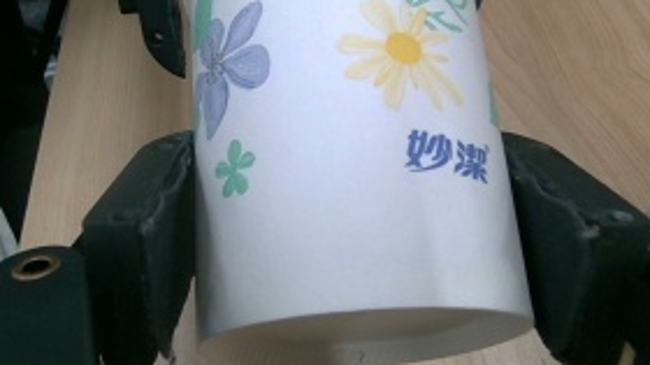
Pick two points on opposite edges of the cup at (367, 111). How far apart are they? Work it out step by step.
Actual size ≈ 5.0 cm
Opposite edges: (197, 120), (491, 105)
Apparent size = √((491 - 197)² + (120 - 105)²) = 294 px
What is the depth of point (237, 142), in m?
0.079
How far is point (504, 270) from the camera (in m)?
0.074
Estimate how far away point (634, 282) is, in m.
0.069
